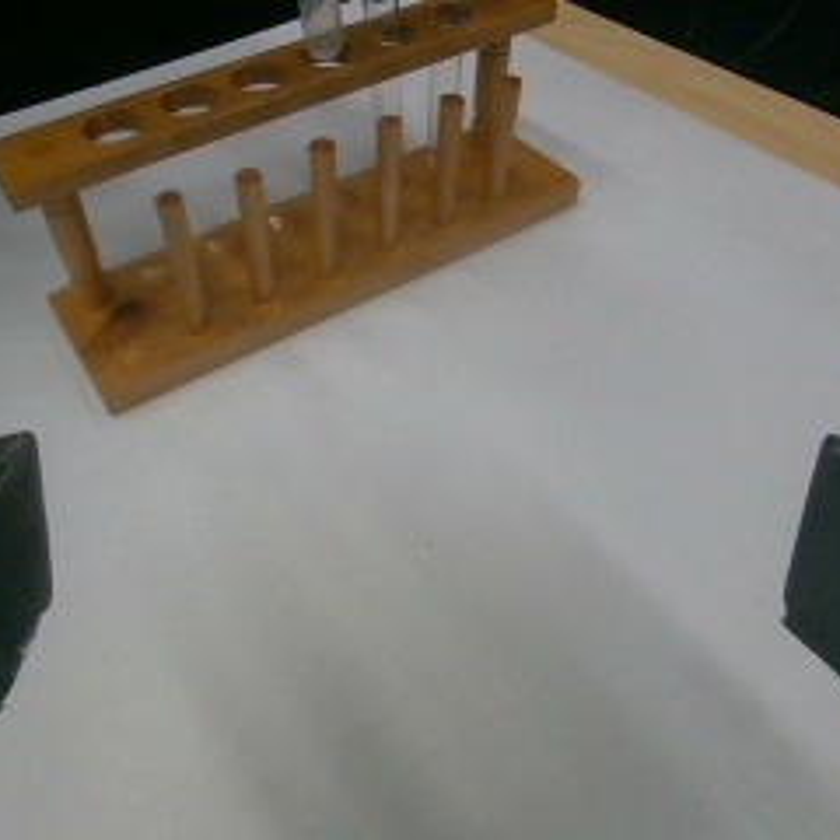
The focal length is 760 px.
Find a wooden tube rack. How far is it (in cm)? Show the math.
Position in the image: (166, 316)
Edge pixels: (67, 272), (504, 73)
Size in pixels = √((504 - 67)² + (272 - 73)²) = 480 px
Physical size ≈ 21.3 cm
Depth = focal length × physical size / size in pixels = 760 × 21.3 / 480 = 33.7 cm
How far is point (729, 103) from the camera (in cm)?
46.3
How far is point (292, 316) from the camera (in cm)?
31.1
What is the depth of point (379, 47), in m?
0.30
